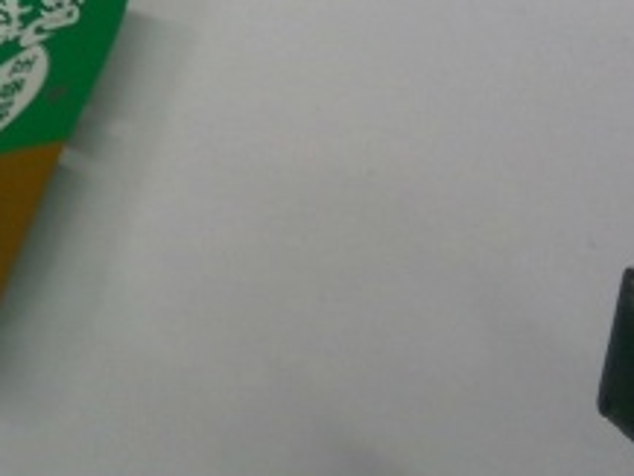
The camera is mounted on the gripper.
camera-to-surface at <454, 153> distance: 0.201m.
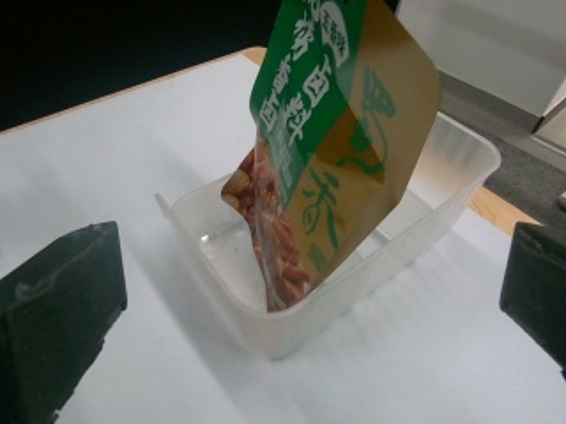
camera-to-surface at <147, 244> distance: 0.337m.
